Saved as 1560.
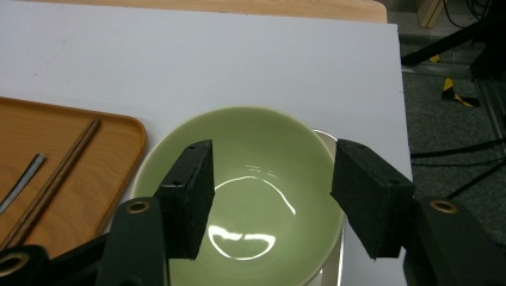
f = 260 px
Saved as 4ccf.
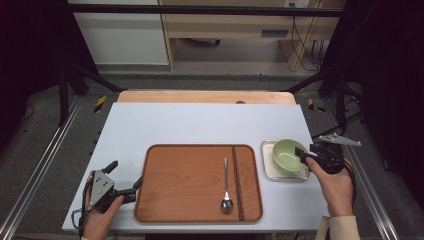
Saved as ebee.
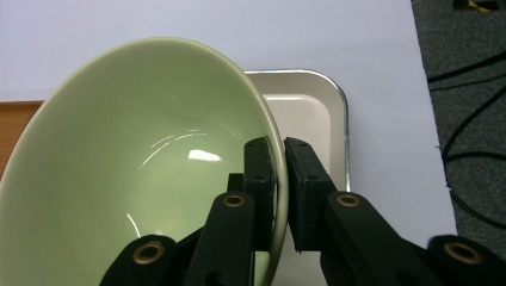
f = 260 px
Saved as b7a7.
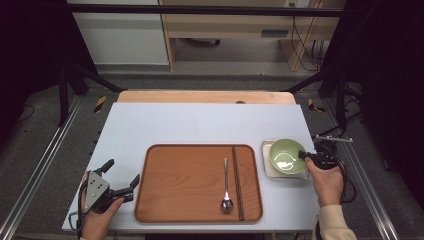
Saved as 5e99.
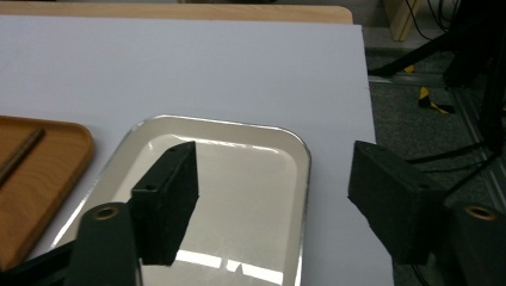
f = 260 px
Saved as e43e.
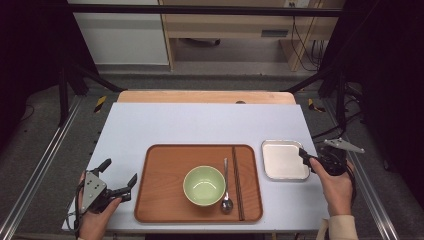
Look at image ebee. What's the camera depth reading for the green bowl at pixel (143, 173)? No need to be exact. The depth at the green bowl at pixel (143, 173) is 0.18 m.
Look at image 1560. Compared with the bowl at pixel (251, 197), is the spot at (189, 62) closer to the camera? nope
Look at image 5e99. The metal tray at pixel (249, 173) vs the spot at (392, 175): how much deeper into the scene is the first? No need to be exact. The depth of the metal tray at pixel (249, 173) exceeds that of the spot at (392, 175) by 0.13 m.
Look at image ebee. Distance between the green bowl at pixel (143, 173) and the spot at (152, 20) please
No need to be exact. Going straight from the green bowl at pixel (143, 173) to the spot at (152, 20) covers 0.16 m.
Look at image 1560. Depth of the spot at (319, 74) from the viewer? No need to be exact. In camera coordinates, the spot at (319, 74) has a depth of 0.29 m.
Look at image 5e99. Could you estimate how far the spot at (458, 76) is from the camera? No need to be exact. From the look of it, the spot at (458, 76) is 1.08 m from the camera.
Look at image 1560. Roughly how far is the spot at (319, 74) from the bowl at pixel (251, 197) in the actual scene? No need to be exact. Going straight from the spot at (319, 74) to the bowl at pixel (251, 197) covers 0.17 m.
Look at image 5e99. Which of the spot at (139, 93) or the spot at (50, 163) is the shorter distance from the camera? Of the two, the spot at (139, 93) and the spot at (50, 163), the one nearest the camera is the spot at (50, 163).
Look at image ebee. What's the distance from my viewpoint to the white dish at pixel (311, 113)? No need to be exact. In camera coordinates, the white dish at pixel (311, 113) has a depth of 0.17 m.
